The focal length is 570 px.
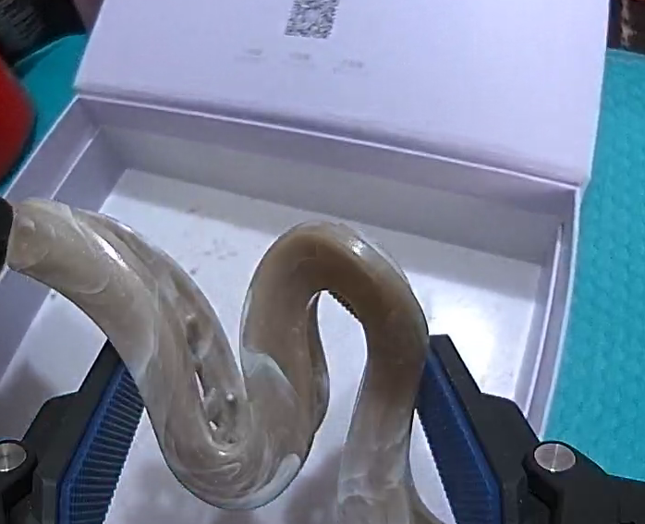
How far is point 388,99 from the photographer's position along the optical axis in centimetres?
19.4

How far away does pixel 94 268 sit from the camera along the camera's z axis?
0.101 meters

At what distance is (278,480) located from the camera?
0.330 feet

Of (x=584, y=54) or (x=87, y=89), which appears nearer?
(x=584, y=54)

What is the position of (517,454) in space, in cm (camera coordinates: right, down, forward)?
(2.9, 2.9, 7.8)

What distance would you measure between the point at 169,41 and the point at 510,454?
0.695 ft

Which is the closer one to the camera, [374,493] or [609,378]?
[374,493]

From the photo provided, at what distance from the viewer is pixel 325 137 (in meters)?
0.203

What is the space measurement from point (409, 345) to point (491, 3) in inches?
5.76

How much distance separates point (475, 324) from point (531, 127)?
0.260ft

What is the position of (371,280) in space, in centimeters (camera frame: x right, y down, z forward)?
(0.8, 0.3, 9.4)

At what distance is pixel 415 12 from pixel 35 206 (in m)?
0.151

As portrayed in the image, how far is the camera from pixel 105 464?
0.083 m

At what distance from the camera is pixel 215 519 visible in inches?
7.70

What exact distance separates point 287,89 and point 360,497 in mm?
152

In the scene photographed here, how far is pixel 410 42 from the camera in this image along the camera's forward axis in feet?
0.634

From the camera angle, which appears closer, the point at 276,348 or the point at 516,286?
the point at 276,348

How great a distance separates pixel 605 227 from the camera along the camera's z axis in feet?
0.732

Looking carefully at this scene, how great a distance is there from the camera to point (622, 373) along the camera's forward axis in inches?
7.75

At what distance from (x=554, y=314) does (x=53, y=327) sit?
213mm

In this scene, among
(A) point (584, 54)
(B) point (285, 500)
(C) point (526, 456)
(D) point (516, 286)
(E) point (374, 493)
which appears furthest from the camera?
(D) point (516, 286)

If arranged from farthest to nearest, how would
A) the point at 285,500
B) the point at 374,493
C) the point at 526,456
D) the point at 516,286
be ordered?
the point at 516,286 → the point at 285,500 → the point at 374,493 → the point at 526,456

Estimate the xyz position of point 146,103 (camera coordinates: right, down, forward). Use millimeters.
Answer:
(-75, -67, 227)
